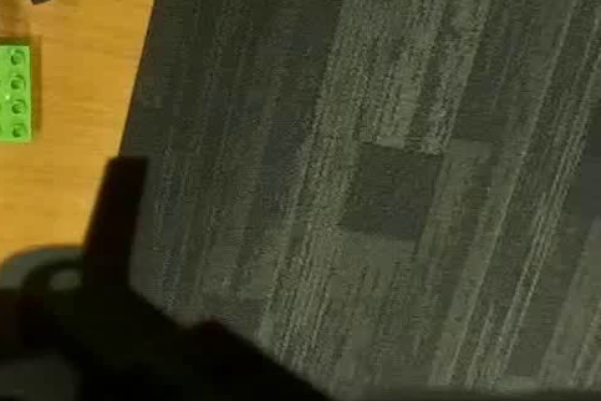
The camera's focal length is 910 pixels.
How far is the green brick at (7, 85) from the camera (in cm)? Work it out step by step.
True size ≈ 6.8 cm
Edges: (7, 39), (7, 142)
Apparent size = 142 - 39 = 103 px
Depth = focal length · true size / apparent size = 910 · 6.8 / 103 = 60.1 cm
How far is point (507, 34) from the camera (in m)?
1.515
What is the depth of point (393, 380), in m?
1.707
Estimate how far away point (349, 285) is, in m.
1.634
